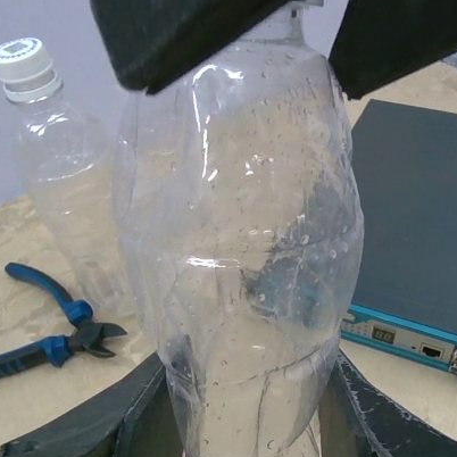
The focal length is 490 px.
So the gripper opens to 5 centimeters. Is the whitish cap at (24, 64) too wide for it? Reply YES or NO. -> NO.
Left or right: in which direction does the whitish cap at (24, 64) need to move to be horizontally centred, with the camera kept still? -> Right.
